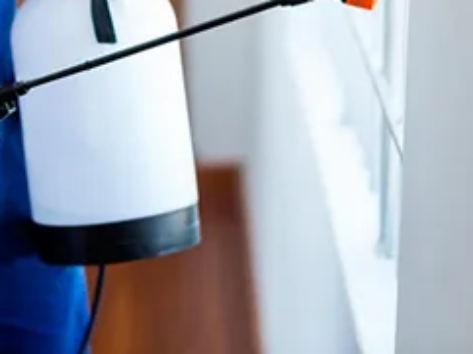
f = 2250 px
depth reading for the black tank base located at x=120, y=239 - 8.0 feet.
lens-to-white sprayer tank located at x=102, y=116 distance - 8.0 feet.
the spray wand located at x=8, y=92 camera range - 7.2 feet.
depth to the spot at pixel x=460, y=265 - 6.6 feet.
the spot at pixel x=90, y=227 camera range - 8.0 feet.
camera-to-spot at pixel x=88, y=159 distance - 8.0 feet.
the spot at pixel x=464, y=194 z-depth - 6.5 feet.
